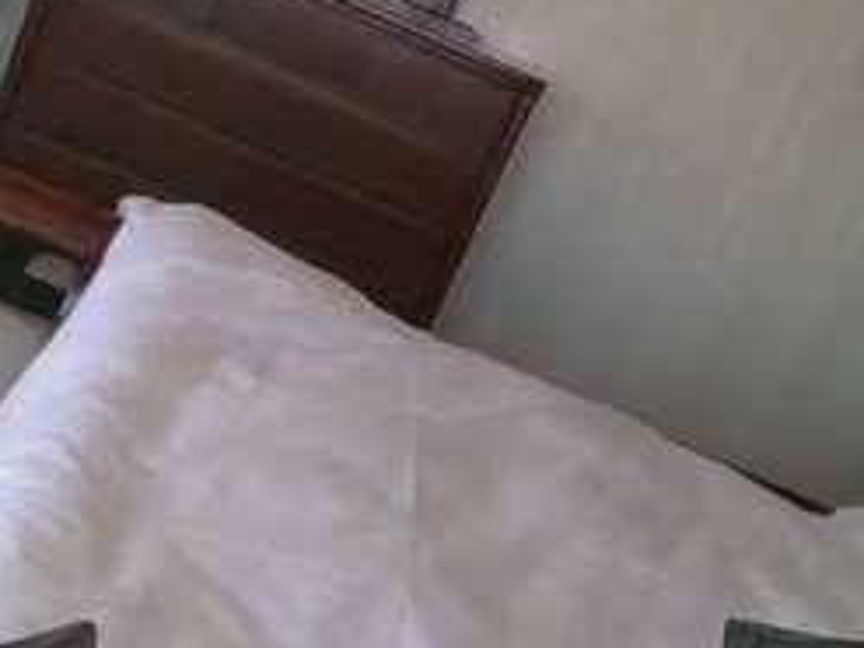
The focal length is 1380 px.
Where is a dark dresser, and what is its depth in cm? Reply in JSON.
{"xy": [197, 61], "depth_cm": 315.6}
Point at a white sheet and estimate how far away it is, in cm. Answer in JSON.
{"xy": [351, 544], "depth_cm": 106.9}
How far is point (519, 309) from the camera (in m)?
3.79
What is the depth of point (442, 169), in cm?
321.8
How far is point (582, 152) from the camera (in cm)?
367.0
